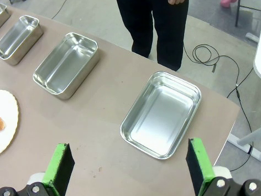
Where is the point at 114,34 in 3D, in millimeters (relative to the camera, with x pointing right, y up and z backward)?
(-147, 589, -1772)

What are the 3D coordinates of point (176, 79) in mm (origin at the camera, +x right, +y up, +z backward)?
(105, 44, -452)

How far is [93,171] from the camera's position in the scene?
1.448 feet

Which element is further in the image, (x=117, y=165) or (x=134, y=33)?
(x=134, y=33)

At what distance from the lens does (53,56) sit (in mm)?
545

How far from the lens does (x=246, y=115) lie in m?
1.289

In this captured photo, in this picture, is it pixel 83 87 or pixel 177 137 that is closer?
pixel 177 137

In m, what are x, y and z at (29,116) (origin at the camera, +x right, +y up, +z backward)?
(-0.292, -0.051, -0.524)

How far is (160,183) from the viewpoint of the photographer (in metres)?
0.413

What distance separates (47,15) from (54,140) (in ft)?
6.568

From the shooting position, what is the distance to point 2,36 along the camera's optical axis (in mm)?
690

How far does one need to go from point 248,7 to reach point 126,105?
1774mm

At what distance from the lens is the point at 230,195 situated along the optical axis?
3.35 inches

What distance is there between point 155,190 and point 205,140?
0.163 m

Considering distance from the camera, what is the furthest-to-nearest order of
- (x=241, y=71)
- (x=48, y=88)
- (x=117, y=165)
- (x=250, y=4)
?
1. (x=250, y=4)
2. (x=241, y=71)
3. (x=48, y=88)
4. (x=117, y=165)

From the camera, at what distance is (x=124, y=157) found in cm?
44.6

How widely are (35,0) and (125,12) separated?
1.848m

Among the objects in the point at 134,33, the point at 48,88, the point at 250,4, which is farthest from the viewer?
the point at 250,4

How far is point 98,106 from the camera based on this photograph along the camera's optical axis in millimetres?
506

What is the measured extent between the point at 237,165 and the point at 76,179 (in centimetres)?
113.6

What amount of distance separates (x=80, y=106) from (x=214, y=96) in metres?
0.346

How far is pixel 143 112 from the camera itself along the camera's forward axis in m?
0.482

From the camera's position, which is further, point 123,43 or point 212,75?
point 123,43
